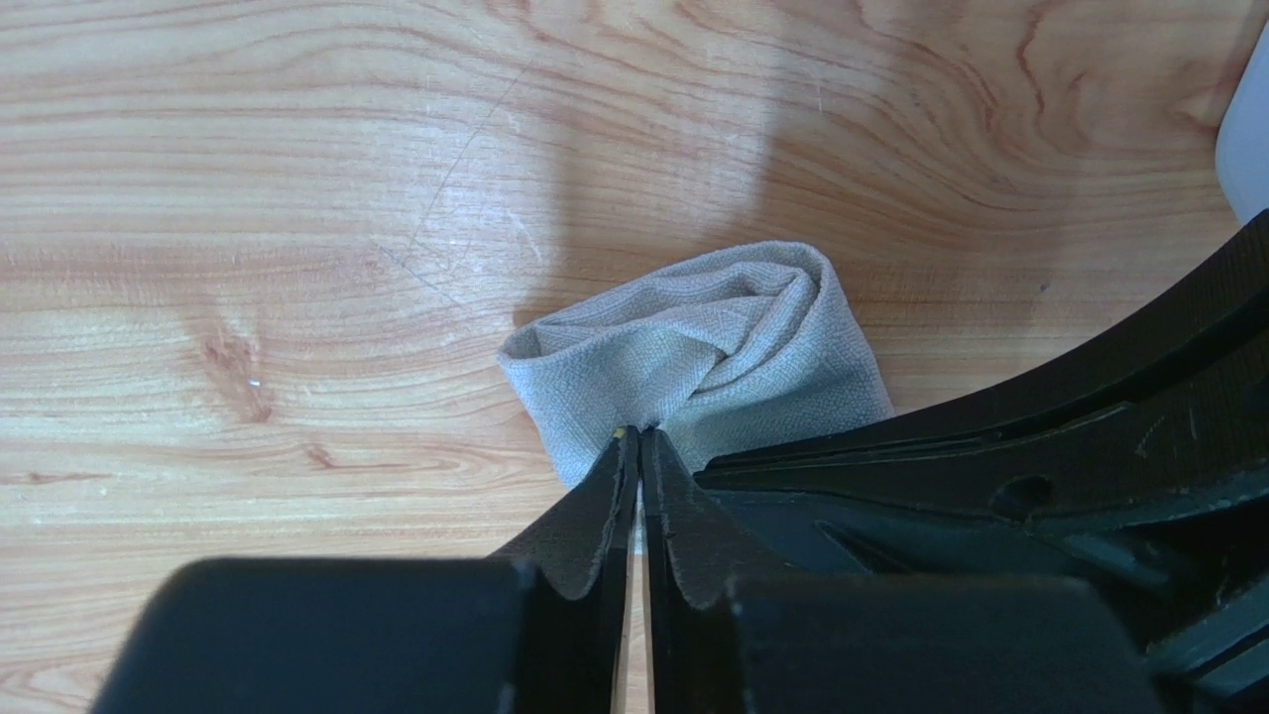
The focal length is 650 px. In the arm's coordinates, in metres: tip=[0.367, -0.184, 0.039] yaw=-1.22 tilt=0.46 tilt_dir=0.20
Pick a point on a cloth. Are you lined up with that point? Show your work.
Cloth: at (716, 353)
Where the gripper would land: (633, 389)
Error right in the image ≈ 0.017 m
Error up in the image ≈ 0.023 m
Image right, in the arm's axes = (cos(yaw), sin(yaw)) = (cos(-1.22), sin(-1.22)) = (0.344, -0.939)
Image up, in the arm's axes = (-sin(yaw), cos(yaw)) = (0.939, 0.344)
Move = error right × image right + error up × image up = 0.017 × (0.344, -0.939) + 0.023 × (0.939, 0.344) = (0.027, -0.008) m
Target = tip + move = (0.367, -0.184) + (0.027, -0.008) = (0.394, -0.192) m
Distance to move = √(0.027² + (-0.008)²) = 0.028 m
Lined up (within 0.02 m)? 0.028 ≥ 0.02, so no
